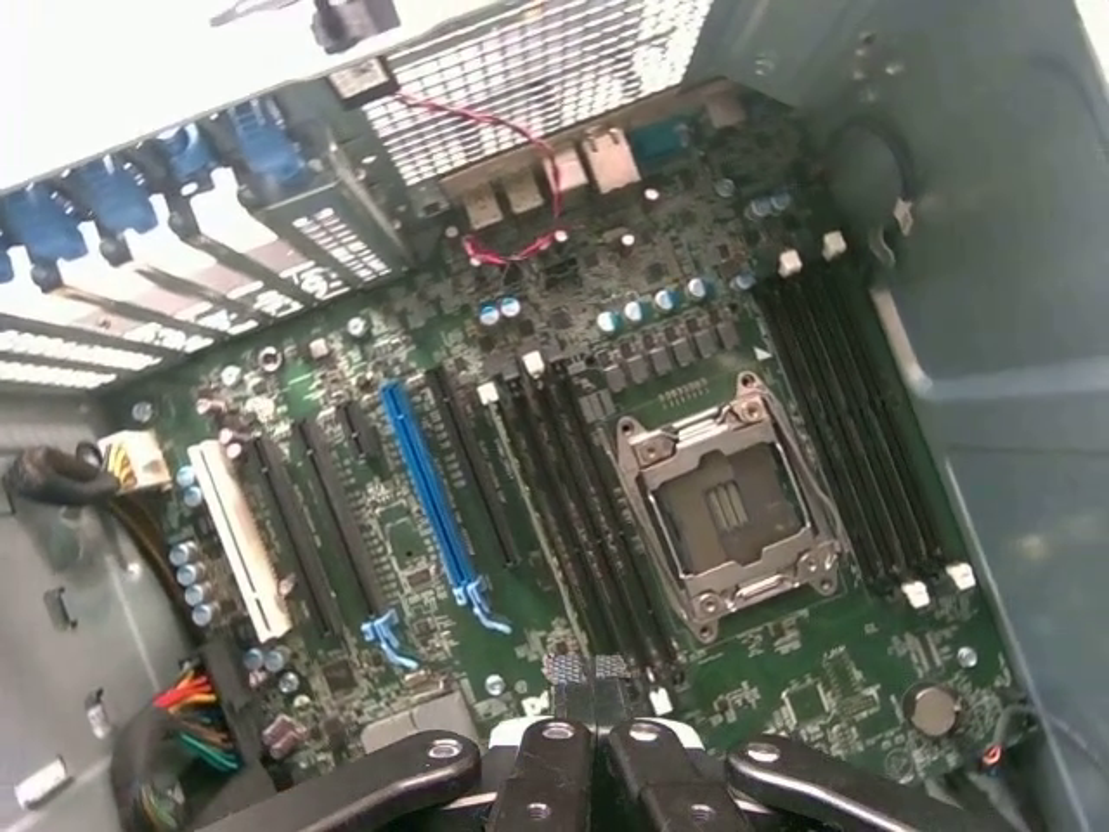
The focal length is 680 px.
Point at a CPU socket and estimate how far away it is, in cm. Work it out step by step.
Location: (733, 510)
Endpoints: (695, 414), (769, 598)
Size in the image = √((769 − 695)² + (598 − 414)²) = 198 px
Real size ≈ 8.5 cm
Depth = focal length × real size ÷ size in the image = 680 × 8.5 ÷ 198 = 29.2 cm
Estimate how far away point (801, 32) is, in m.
0.211
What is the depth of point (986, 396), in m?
0.251
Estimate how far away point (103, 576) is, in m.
0.263
